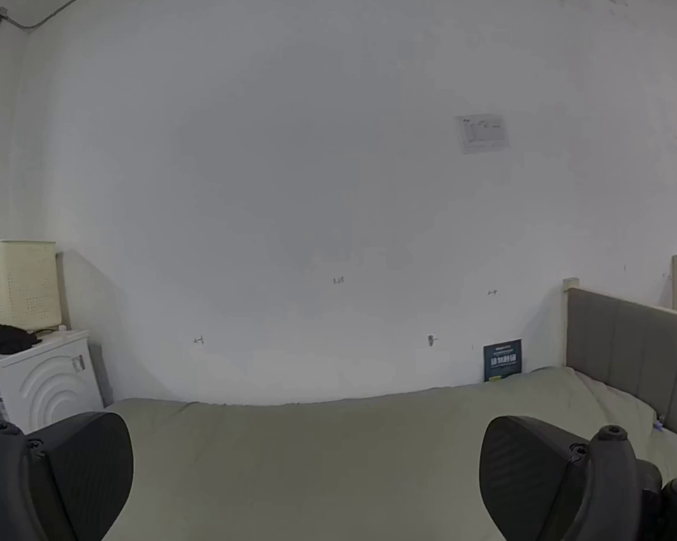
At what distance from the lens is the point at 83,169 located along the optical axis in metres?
1.350

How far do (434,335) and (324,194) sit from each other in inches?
27.86

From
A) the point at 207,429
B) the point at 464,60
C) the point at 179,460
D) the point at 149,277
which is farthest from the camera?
the point at 149,277

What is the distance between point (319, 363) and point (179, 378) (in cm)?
67.1

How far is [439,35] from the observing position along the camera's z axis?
1.192 m

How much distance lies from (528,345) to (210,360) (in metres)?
1.381

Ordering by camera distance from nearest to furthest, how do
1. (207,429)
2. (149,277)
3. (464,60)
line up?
(207,429) → (464,60) → (149,277)

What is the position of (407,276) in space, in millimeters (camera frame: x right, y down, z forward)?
(271, 24, 1271)

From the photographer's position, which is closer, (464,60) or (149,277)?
(464,60)

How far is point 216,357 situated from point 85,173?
3.984ft

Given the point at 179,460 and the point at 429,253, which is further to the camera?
the point at 429,253

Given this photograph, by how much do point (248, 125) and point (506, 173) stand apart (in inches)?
43.18

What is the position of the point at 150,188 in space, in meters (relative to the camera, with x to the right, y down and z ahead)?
(-0.861, -0.382, 1.326)

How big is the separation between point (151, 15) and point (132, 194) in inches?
42.37

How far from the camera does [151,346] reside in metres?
1.372

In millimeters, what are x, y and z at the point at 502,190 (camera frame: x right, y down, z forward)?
(672, -318, 1221)

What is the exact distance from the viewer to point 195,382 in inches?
53.55

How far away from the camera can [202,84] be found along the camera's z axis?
4.196 ft

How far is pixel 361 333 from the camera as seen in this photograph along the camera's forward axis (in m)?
1.293

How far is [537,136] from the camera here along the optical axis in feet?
3.895

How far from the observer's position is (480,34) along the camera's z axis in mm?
1173

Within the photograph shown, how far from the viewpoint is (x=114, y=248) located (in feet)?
4.458

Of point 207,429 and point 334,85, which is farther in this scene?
point 334,85
